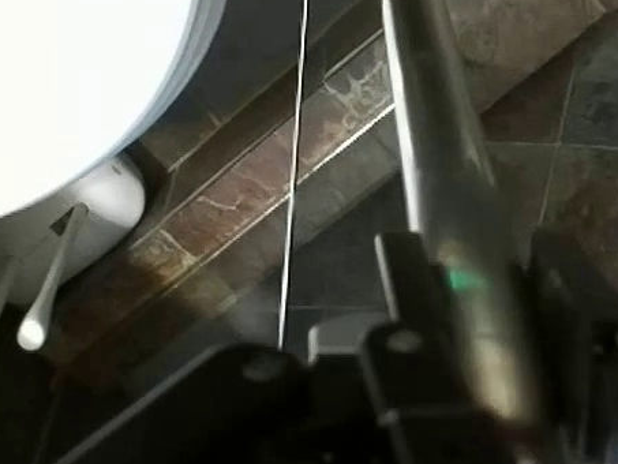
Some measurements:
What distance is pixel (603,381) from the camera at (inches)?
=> 5.3 in
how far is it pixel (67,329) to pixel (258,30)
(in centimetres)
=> 49.9 cm
